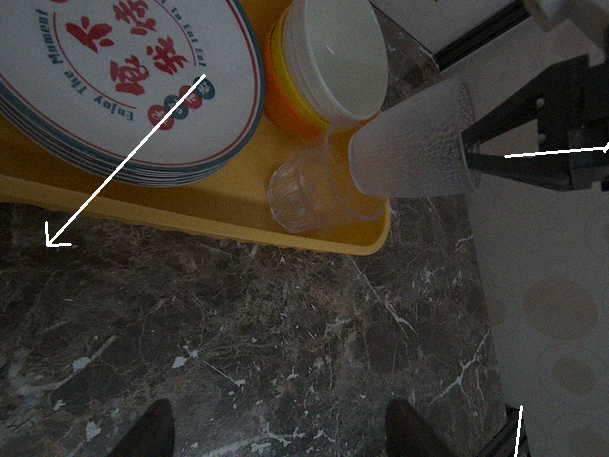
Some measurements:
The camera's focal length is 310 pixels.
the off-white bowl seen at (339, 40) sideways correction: 64 mm to the right
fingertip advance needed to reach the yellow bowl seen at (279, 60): 237 mm
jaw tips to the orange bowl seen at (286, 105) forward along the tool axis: 237 mm
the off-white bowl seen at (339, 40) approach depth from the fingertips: 297 mm
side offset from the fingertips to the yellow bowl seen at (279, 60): 3 mm to the right
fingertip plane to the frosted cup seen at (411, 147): 152 mm
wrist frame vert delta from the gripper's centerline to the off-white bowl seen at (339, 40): 116 mm up
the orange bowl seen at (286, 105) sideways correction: 10 mm to the right
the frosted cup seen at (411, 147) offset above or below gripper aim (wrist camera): 47 mm up
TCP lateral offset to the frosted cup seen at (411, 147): 91 mm to the right
